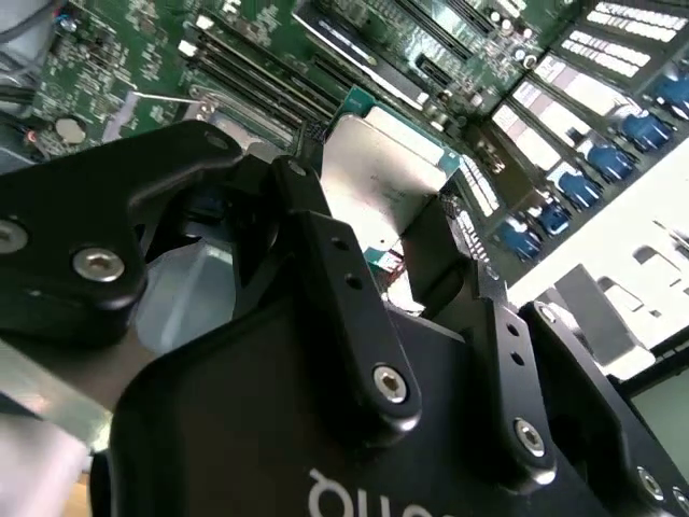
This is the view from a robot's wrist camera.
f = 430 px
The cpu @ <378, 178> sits 15 cm from the camera.
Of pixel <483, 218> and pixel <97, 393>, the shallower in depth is pixel <97, 393>.
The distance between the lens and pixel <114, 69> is 30 cm.
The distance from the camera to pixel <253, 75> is 30 cm.
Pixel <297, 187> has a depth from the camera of 11 cm.
